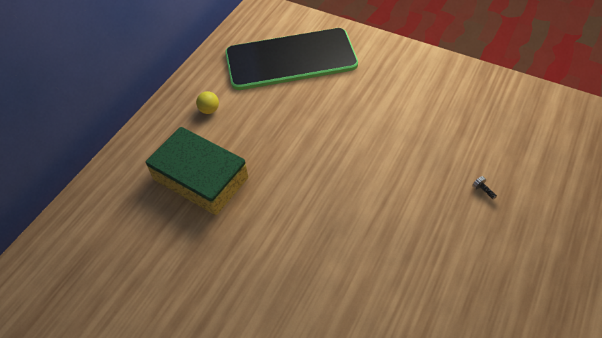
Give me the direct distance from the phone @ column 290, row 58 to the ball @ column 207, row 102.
About 123 mm
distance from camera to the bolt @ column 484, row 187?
About 509 mm
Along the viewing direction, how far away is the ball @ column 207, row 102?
About 571 mm
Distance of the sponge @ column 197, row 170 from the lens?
About 505 mm
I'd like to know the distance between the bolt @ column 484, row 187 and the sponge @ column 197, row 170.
About 281 mm
